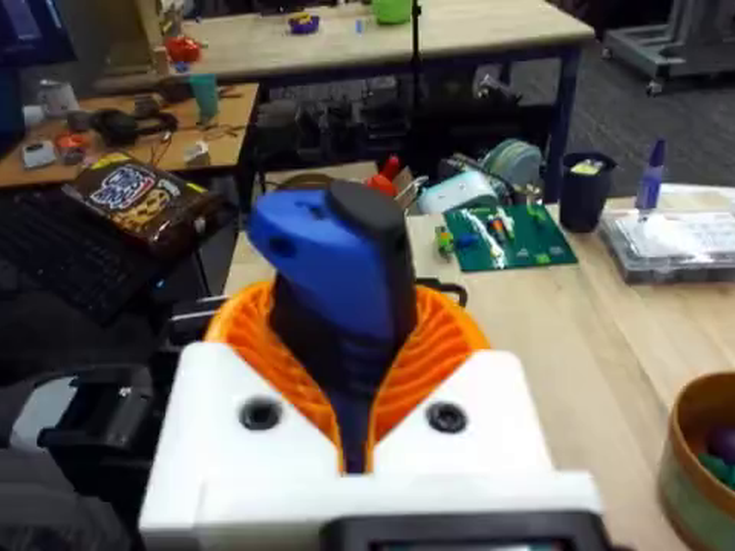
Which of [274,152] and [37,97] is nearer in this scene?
[37,97]

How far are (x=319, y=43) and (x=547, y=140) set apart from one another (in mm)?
997

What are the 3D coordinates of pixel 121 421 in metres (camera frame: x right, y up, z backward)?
(-0.163, -0.097, -0.365)

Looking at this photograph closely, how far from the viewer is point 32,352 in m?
2.04

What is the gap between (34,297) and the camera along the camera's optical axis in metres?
2.32

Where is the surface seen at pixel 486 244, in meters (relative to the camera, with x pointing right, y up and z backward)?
(0.180, 0.048, -0.867)

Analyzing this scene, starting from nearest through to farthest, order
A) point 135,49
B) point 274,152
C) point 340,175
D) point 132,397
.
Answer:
point 132,397
point 340,175
point 135,49
point 274,152

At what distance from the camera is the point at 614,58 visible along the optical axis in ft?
13.68

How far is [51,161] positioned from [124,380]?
1321 mm

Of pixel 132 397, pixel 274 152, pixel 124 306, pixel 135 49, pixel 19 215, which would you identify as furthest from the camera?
pixel 274 152

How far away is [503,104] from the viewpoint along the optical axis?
2312 millimetres

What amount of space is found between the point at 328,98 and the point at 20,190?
73.03 inches

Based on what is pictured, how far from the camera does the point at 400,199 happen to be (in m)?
1.10

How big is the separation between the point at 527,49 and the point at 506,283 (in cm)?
156.8

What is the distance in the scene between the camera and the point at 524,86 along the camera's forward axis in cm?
367.7

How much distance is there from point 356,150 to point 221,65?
797 millimetres

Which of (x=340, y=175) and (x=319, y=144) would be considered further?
(x=319, y=144)

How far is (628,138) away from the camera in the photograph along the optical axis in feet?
10.06

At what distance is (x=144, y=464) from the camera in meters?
0.35

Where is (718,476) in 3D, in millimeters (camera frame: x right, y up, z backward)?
(287, -165, -477)

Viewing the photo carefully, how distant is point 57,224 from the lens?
944 mm

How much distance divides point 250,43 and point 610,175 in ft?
6.24

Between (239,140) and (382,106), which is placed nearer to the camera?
(239,140)
